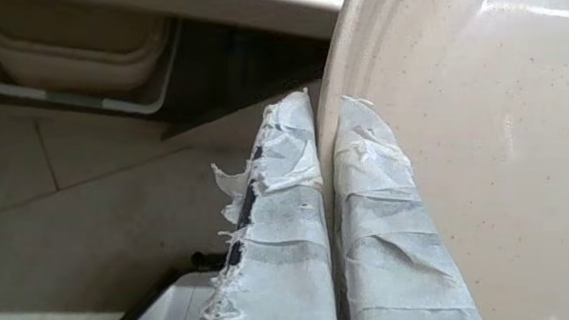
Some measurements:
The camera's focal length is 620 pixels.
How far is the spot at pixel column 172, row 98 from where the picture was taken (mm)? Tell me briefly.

Looks like 1024 mm.

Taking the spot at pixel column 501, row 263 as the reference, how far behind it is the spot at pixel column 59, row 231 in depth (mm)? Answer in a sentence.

It's 927 mm deeper.

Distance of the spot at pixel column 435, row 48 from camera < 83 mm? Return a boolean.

false

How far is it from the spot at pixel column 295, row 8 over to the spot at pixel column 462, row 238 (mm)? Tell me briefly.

approx 169 mm

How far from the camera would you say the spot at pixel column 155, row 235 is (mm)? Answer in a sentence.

The depth is 1145 mm.

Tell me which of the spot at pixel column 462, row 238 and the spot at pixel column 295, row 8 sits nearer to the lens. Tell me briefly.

Going with the spot at pixel column 462, row 238.

